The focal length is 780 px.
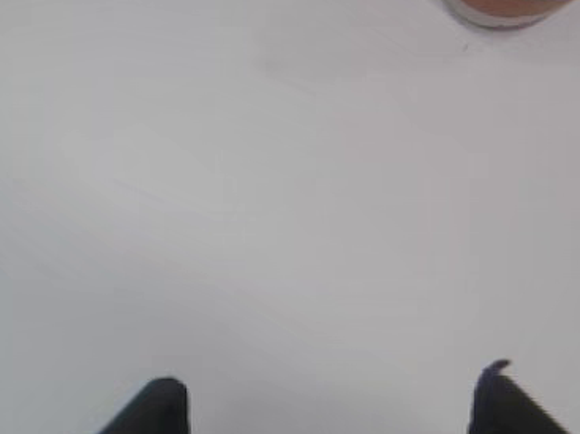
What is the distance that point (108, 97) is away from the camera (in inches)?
11.94

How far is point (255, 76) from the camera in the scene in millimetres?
312

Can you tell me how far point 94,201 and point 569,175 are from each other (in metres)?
0.20

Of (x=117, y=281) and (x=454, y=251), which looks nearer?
(x=117, y=281)

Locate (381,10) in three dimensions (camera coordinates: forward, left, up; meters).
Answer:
(0.321, -0.038, 0.085)

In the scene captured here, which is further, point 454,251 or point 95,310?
point 454,251

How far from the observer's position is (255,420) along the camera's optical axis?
30.5cm

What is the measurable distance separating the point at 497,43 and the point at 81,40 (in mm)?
169

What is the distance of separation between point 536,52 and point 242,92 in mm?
127

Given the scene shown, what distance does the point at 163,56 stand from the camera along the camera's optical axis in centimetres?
30.7

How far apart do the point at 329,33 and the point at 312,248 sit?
0.288 feet

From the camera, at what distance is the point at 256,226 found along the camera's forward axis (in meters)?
0.31

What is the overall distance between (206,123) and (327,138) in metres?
0.05

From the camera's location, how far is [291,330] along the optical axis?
0.31 m

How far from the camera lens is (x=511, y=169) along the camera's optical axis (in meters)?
0.33

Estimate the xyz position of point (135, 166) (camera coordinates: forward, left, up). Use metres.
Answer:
(0.303, 0.060, 0.020)

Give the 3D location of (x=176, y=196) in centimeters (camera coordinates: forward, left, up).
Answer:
(30.5, 4.4, 0.8)

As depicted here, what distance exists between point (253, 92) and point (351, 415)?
5.33 inches

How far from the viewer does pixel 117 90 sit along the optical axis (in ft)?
1.00

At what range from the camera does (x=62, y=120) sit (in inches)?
11.83
